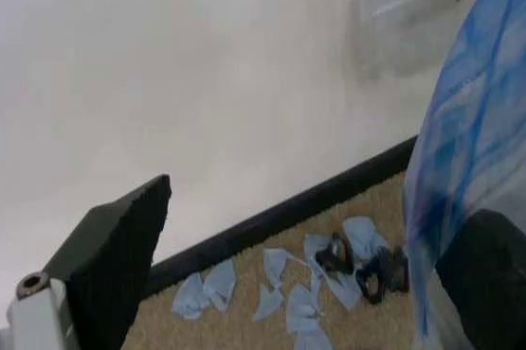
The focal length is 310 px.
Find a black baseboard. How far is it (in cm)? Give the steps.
Position in the image: (251, 232)
Endpoints: (274, 206), (285, 228)
Size in the image = sqrt((285 - 274)^2 + (228 - 206)^2) = 25 px
Actual size ≈ 3.9 cm
Depth = focal length * actual size / size in the image = 310 * 3.9 / 25 = 48.4 cm
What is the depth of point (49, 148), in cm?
29.7
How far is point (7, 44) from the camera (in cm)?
23.7
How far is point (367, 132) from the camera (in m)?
0.44
